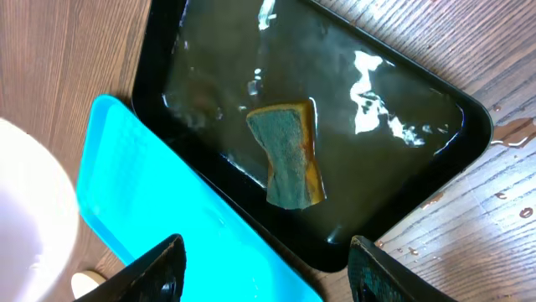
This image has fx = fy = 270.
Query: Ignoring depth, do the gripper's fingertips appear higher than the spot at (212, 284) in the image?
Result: Yes.
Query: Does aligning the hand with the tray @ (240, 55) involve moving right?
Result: No.
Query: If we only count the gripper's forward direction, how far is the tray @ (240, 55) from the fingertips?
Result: 19.6 centimetres ahead.
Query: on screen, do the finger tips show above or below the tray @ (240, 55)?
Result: The finger tips appear below the tray @ (240, 55) in the image.
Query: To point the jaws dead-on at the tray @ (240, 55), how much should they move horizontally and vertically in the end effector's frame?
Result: You'd move 2.5 centimetres left and 4.6 centimetres up.
